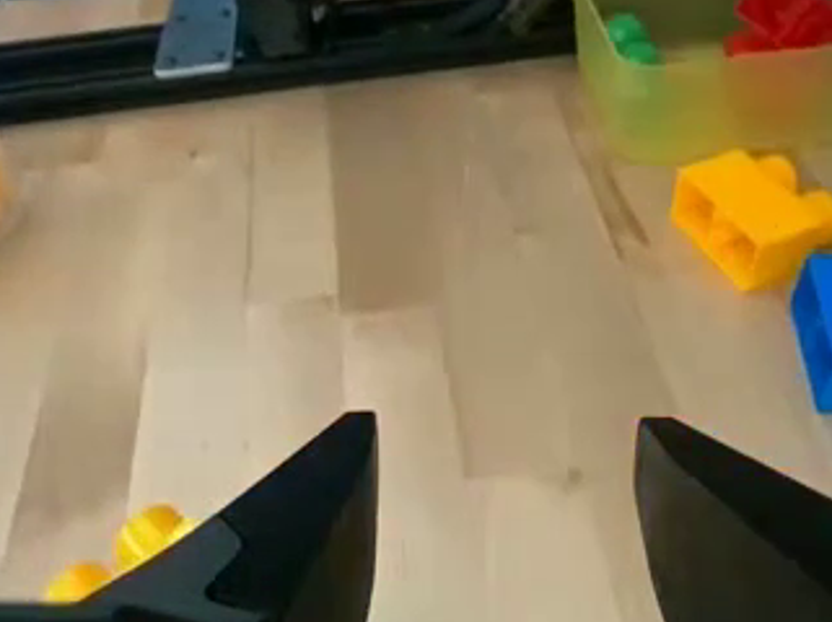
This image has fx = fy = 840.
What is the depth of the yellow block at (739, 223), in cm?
40.9
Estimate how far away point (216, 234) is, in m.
0.457
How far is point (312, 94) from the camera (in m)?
0.542
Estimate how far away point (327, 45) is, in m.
0.545
